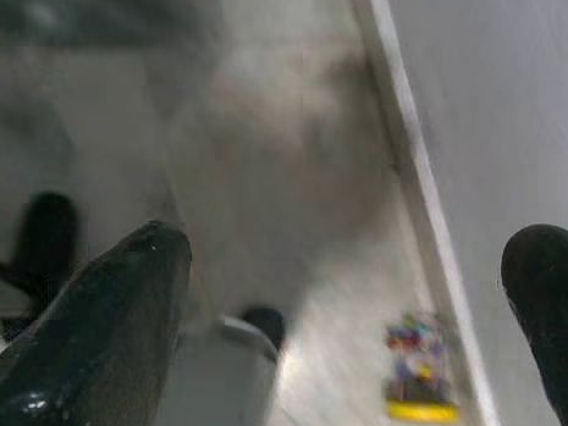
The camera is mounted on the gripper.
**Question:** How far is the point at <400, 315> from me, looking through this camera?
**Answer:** 64 centimeters

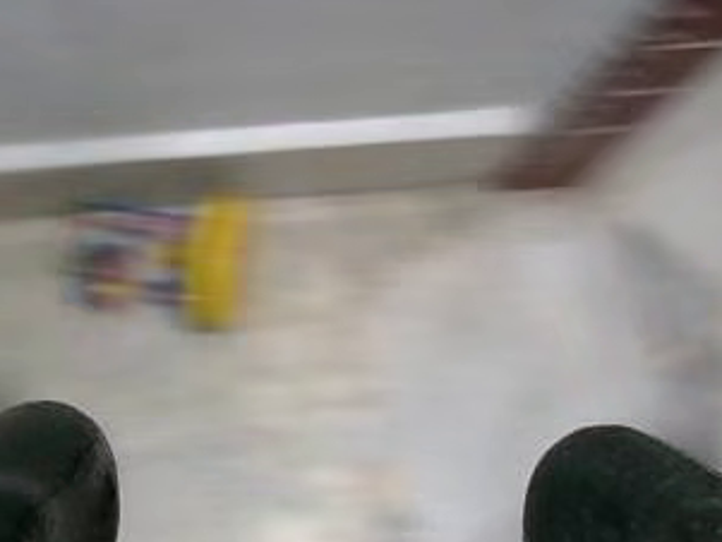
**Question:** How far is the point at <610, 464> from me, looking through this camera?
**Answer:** 9 centimeters

